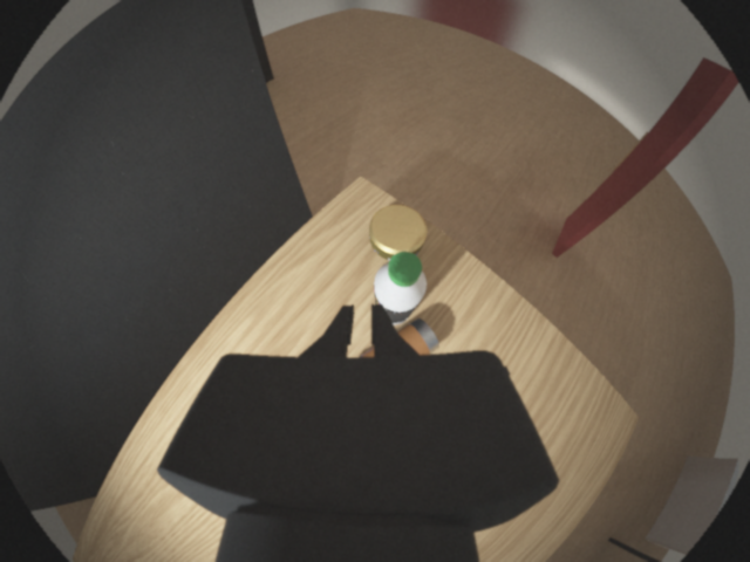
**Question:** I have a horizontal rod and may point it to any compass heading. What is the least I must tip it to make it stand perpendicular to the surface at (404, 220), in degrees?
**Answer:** 90°.

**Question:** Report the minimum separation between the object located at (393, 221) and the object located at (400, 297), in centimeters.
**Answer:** 3.9 cm.

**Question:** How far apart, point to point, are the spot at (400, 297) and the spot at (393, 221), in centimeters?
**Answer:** 15.9 cm.

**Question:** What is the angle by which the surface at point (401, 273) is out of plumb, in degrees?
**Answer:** 89°.

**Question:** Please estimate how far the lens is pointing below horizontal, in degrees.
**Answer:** 71°.

